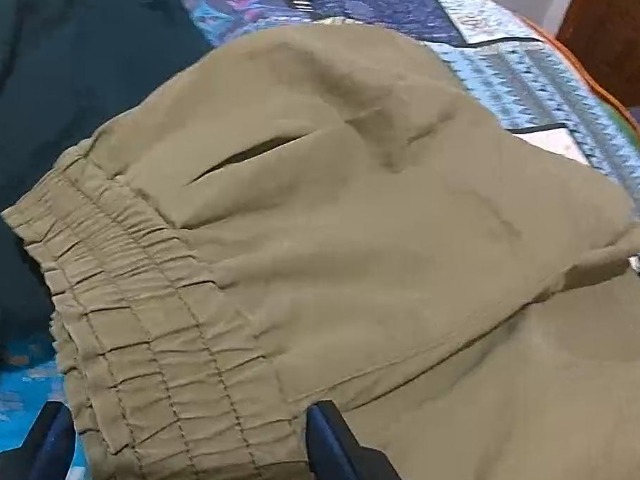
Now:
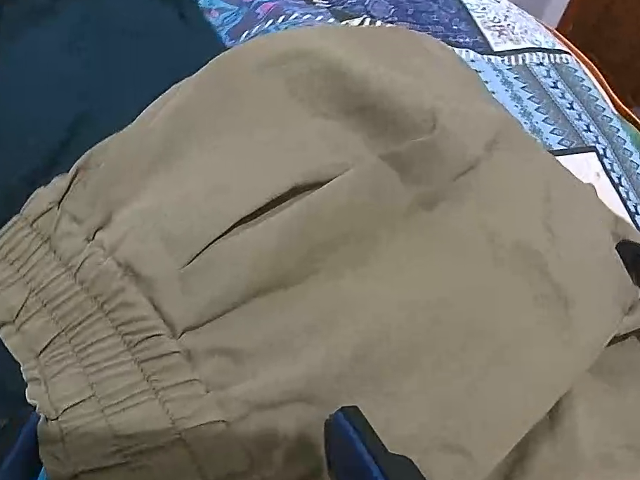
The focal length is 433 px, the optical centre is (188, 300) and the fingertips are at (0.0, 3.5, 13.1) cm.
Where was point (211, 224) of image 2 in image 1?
[206, 161]
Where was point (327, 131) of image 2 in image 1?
[300, 102]
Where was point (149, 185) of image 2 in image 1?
[157, 142]
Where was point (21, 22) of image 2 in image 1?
[37, 29]
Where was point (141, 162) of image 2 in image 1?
[150, 127]
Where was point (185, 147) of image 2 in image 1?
[185, 116]
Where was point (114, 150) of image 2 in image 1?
[129, 120]
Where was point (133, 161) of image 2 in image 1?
[144, 127]
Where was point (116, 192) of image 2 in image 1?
[131, 148]
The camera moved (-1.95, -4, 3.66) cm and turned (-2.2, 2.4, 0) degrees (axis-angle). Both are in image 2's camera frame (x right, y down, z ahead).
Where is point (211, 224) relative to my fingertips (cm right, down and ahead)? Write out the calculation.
Same point in image 1: (206, 161)
Lens distortion: small
With the camera's turn undone = (206, 161) rotated by (2.2, -2.4, 0) degrees = (188, 143)
Shift in y = 143 − 224 = -81 px
Pixels from centre = 143 − 300 = -157 px
Depth = (focal length × move down − pixels from centre × move ahead) / shift = (433 × (-4) − (-157) × 3.66) / (-81) = (-1732 − (-574.62)) / (-81) = -1157.38 / (-81) = 14.3 cm
Right of the camera = (x − centre x) × depth / focal length = (211 − 188) × 14.3 / 433 = 0.8 cm
Down from the camera = (y − centre y) × depth / focal length = (224 − 300) × 14.3 / 433 = -2.5 cm
From the fingertips = (right, down, depth) − fingertips = (0.8, -2.5, 14.3) − (0.0, 3.5, 13.1) = (0.8, -6.0, 1.2) cm
Between the fingers? no
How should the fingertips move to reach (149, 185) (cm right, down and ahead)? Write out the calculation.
Same point in image 1: (157, 142)
Lens distortion: too large to triangulate
Depth by eye ≈ 15.8 cm
Right of the camera = (x − centre x) × depth / focal length = (149 − 188) × 15.8 / 433 = -1.4 cm
Down from the camera = (y − centre y) × depth / focal length = (185 − 300) × 15.8 / 433 = -4.2 cm
From the fingertips = (right, down, depth) − fingertips = (-1.4, -4.2, 15.8) − (0.0, 3.5, 13.1) = (-1.4, -7.7, 2.7) cm
Between the fingers? no
